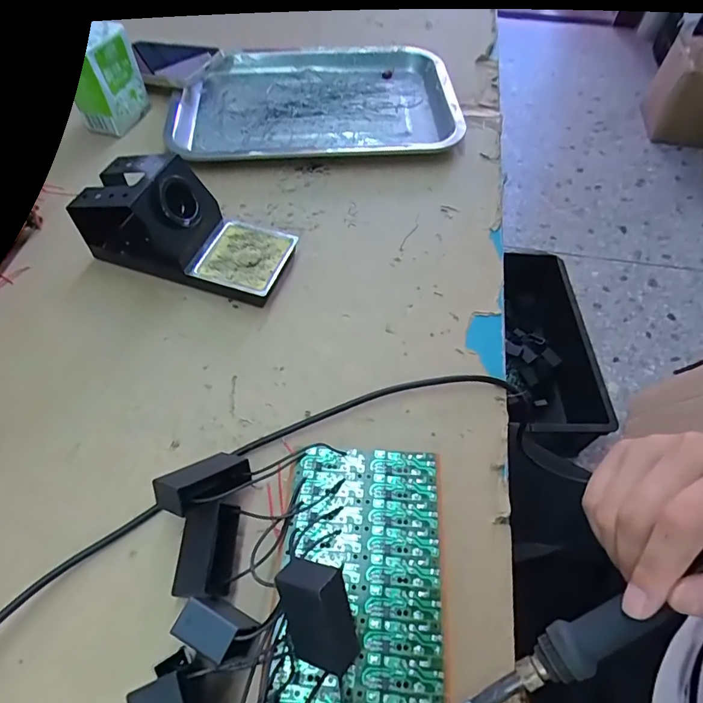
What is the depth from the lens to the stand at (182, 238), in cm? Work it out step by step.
Opposite edges: (77, 195), (290, 258)
True size across the view ≈ 17.9 cm
Size in the image = √((290 - 77)² + (258 - 195)²) = 222 px
Focal length ≈ 470 px
Depth = focal length × true size / size in the image = 470 × 17.9 / 222 = 37.9 cm
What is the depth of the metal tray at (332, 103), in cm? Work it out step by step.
Opposite edges: (168, 109), (457, 97)
True size across the view ≈ 32.2 cm
Size in the image = √((457 - 168)² + (109 - 97)²) = 289 px
Depth = focal length × true size / size in the image = 470 × 32.2 / 289 = 52.4 cm
